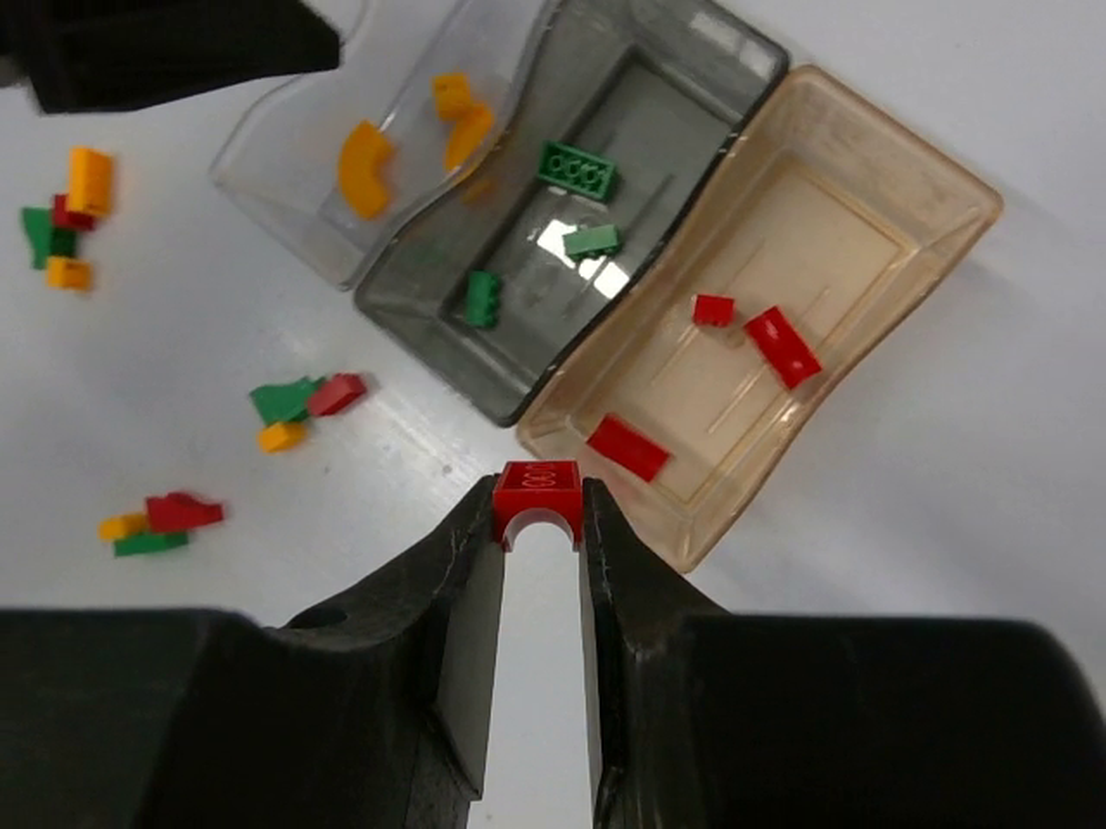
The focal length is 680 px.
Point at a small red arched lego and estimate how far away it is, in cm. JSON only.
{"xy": [536, 491], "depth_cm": 13.1}
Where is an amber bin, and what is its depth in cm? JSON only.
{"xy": [847, 208], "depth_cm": 27.7}
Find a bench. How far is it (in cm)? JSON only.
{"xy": [968, 518], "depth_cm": 27.4}
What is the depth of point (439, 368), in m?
0.250
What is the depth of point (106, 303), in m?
0.357
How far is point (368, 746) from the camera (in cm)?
3.7
